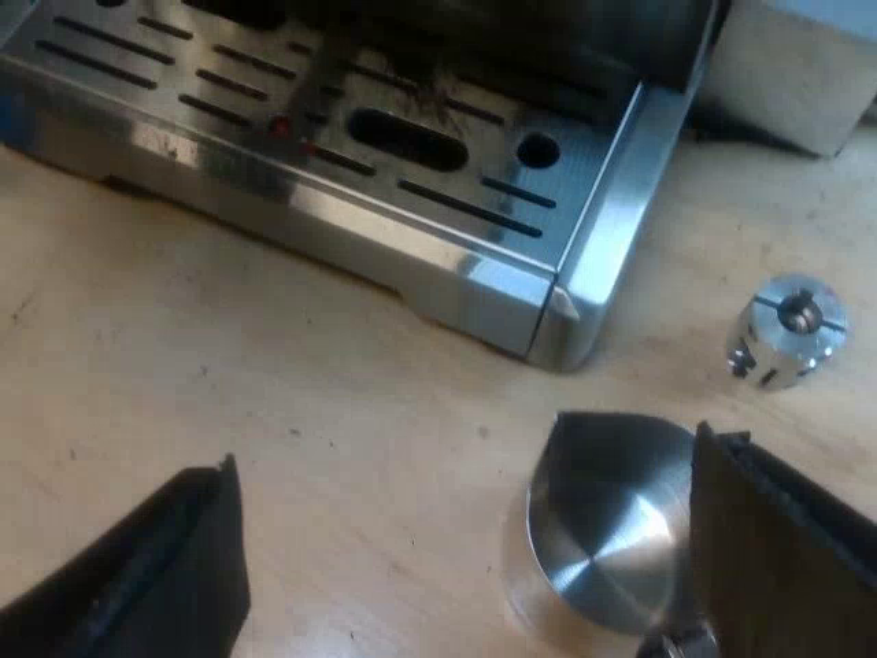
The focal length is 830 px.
[request] Tell me the width of the small metal cylinder in the real world.
a. 0.075 metres
b. 0.053 metres
[reply] b. 0.053 metres
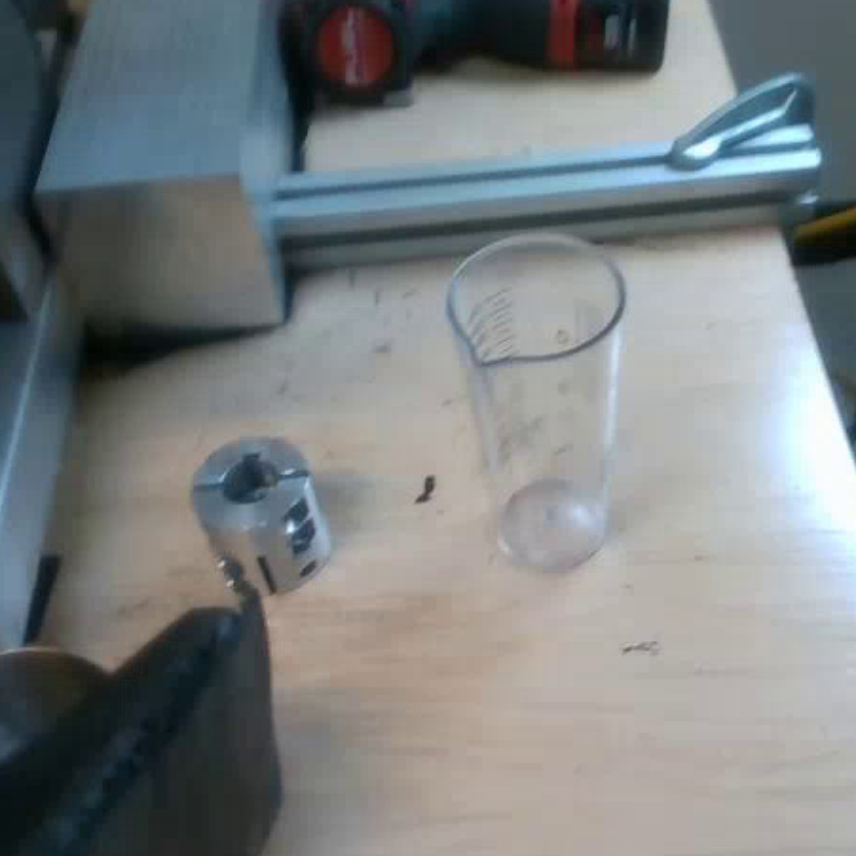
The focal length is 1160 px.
[request] Tell me the width of the small metal coupling in the real world.
a. 0.079 metres
b. 0.164 metres
c. 0.038 metres
d. 0.018 metres
[reply] c. 0.038 metres
